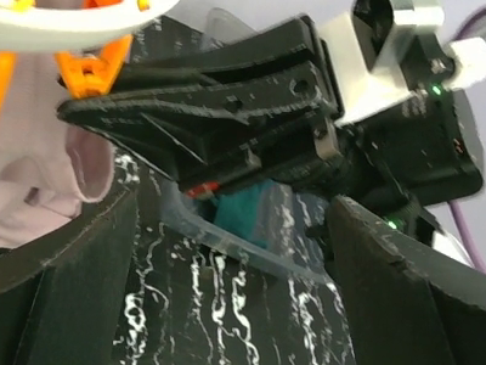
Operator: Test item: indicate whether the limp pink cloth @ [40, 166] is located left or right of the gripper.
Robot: Left, no doubt.
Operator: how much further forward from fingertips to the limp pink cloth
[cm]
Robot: Still 10.8 cm.
